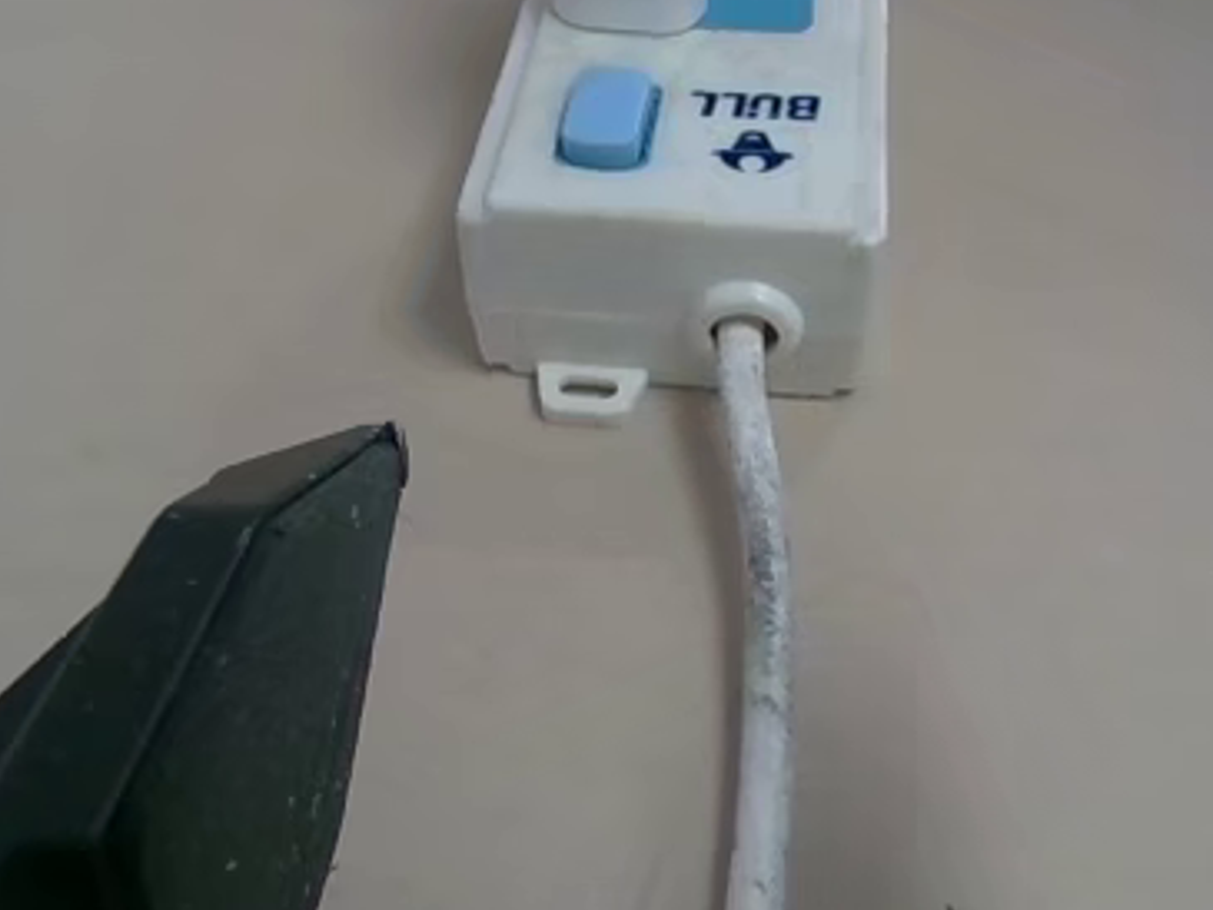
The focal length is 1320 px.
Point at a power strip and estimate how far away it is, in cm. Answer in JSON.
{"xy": [672, 187], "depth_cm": 17.8}
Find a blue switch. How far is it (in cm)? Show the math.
Location: (613, 107)
Edges: (561, 110), (653, 126)
Size in pixels = √((653 − 561)² + (126 − 110)²) = 93 px
Real size ≈ 1.3 cm
Depth = focal length × real size ÷ size in pixels = 1320 × 1.3 ÷ 93 = 18.5 cm
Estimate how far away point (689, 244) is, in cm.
17.7
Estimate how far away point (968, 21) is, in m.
0.264
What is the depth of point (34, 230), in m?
0.217
